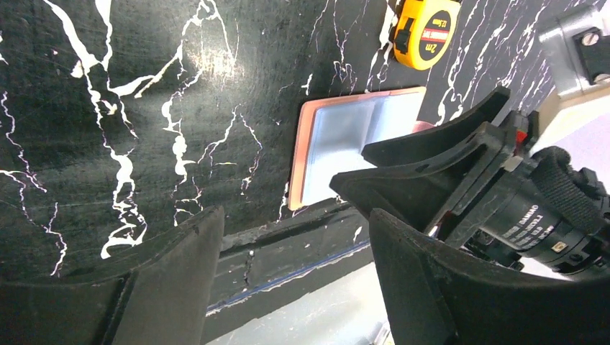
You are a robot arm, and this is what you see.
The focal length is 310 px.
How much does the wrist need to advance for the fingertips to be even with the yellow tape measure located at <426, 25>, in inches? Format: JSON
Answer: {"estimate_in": 6.4}
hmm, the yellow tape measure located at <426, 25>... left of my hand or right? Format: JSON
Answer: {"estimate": "right"}
